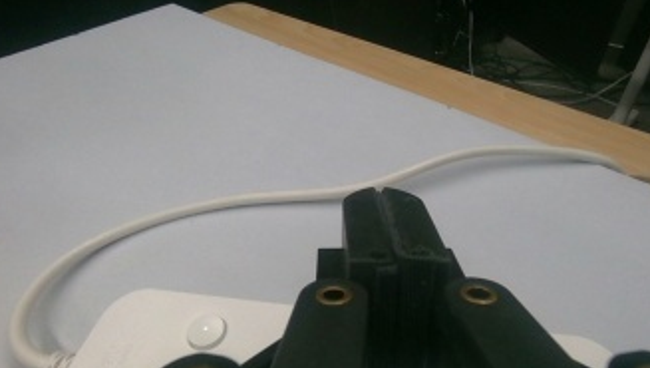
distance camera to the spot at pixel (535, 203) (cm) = 26.5
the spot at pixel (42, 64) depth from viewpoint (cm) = 42.3
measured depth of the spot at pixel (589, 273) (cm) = 22.3
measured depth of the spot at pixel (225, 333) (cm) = 16.7
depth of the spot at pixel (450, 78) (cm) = 43.3
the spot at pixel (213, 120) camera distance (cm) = 34.3
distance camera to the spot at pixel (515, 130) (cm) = 35.9
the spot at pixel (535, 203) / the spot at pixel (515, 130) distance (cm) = 11.3
